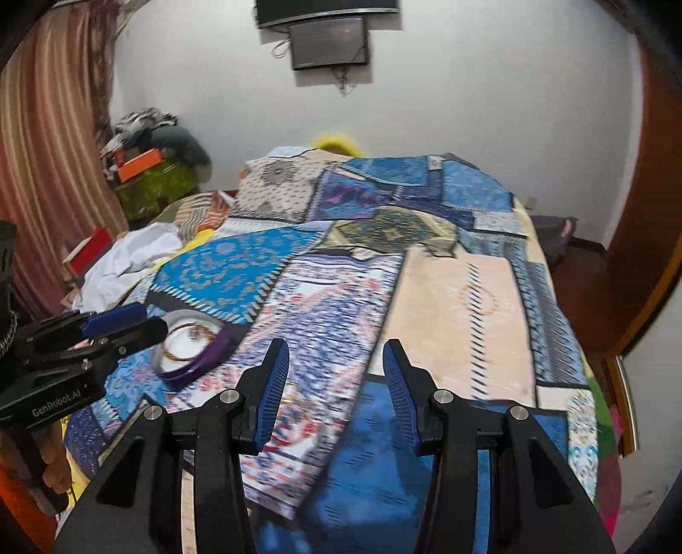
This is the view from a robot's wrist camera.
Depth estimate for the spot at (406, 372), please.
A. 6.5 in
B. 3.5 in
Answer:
B.
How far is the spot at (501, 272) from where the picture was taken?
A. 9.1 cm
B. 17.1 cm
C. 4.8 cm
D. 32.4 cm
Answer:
D.
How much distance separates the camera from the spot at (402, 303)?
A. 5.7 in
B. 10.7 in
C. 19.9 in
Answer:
B.
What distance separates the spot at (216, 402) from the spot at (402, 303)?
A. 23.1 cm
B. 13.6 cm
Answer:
A.
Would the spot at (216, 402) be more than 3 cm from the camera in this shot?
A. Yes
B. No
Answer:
A.
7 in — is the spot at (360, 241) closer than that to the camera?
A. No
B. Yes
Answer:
A.
